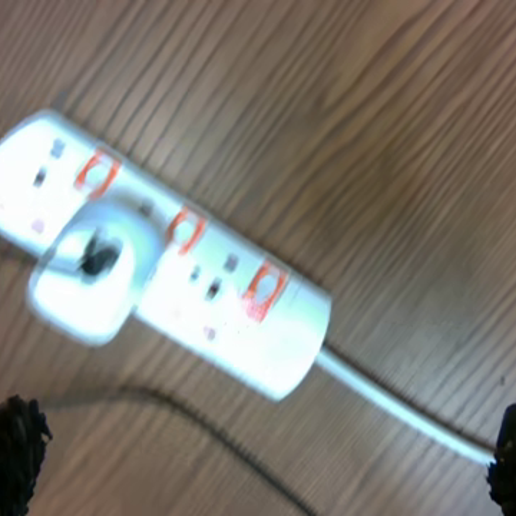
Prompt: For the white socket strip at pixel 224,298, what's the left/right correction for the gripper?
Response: 2.9 centimetres left

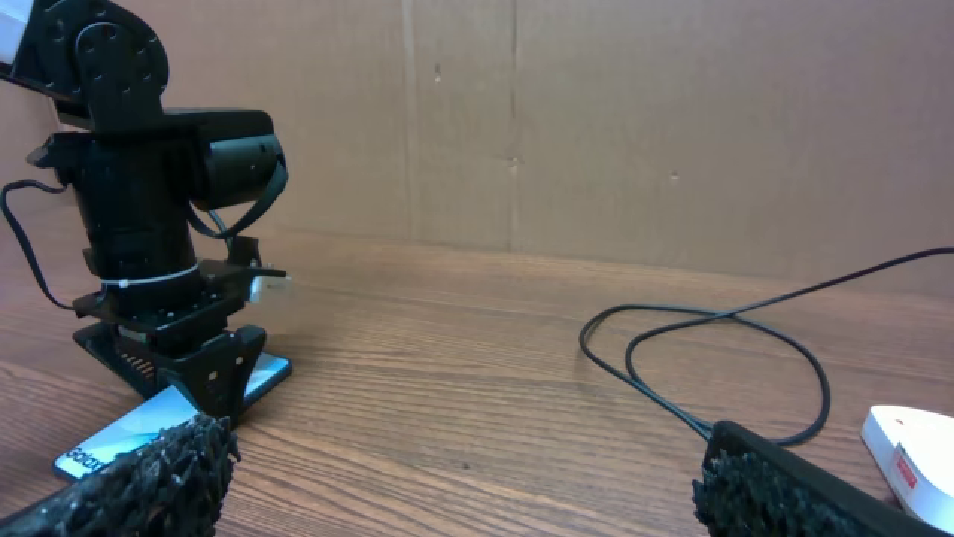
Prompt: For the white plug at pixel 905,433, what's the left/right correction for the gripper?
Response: 27.9 centimetres right

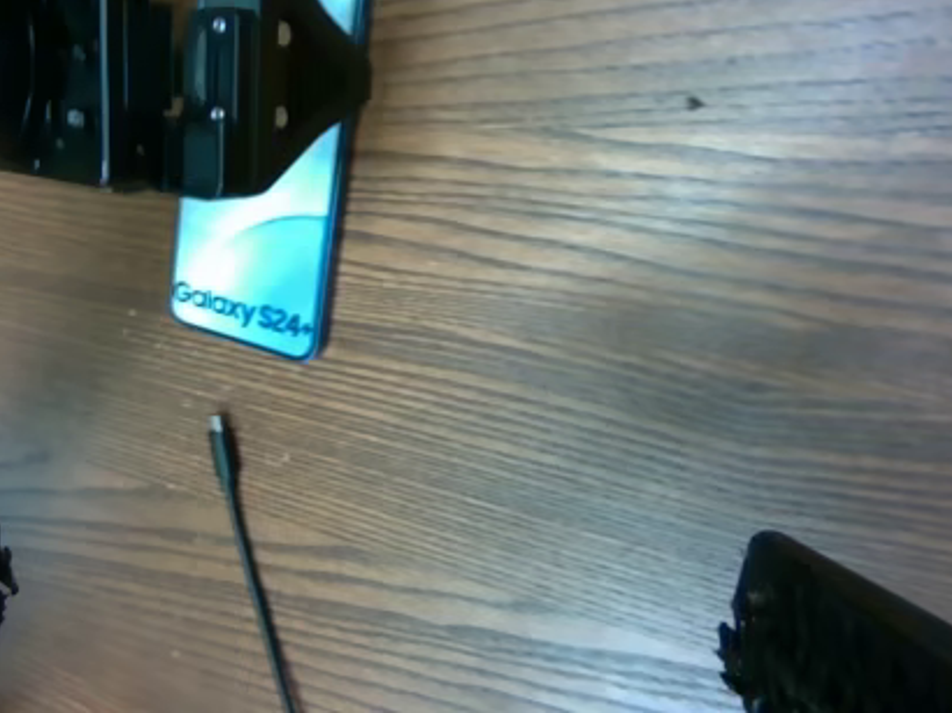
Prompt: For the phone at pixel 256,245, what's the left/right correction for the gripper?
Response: 4.8 centimetres left

